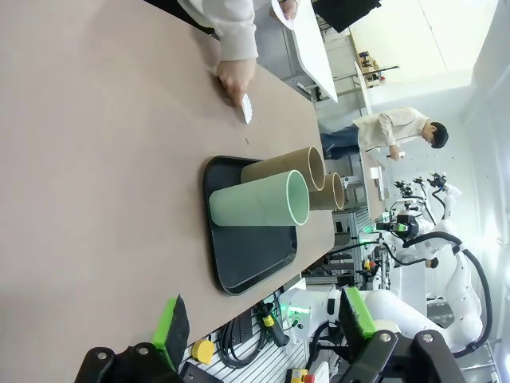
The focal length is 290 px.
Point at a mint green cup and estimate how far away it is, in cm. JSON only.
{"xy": [275, 199], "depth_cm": 41.9}
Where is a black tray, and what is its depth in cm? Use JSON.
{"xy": [249, 253], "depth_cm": 58.8}
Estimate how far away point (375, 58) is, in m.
4.39
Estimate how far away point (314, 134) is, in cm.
108.3
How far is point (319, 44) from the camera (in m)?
1.53
